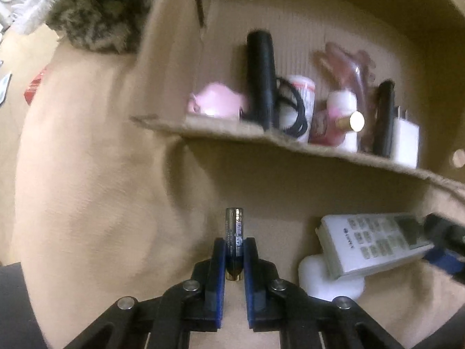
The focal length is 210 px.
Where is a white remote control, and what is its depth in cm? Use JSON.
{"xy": [370, 246], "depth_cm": 11.4}
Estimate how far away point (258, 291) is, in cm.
7.3
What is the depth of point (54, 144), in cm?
13.1
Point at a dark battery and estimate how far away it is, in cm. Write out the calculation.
Location: (235, 233)
Opposite edges: (234, 207), (234, 280)
Size in the image = 280 - 207 = 73 px
Real size: about 4.2 cm
Depth = focal length * real size / size in the image = 210 * 4.2 / 73 = 12.1 cm
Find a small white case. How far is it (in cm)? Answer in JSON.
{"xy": [329, 280], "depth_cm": 11.9}
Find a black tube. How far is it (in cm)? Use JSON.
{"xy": [262, 73], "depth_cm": 12.7}
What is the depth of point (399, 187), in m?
0.158
